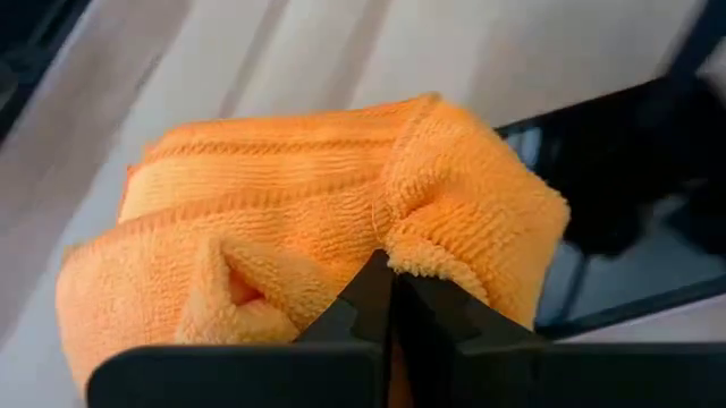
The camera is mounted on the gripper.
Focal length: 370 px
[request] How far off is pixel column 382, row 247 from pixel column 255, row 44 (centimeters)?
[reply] 10.0 cm
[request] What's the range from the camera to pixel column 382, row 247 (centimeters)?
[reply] 10.4 cm
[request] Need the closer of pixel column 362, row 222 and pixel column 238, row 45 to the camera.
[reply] pixel column 362, row 222
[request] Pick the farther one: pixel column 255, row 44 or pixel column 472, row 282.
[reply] pixel column 255, row 44
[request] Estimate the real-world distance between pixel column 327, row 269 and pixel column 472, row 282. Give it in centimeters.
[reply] 3.9 cm
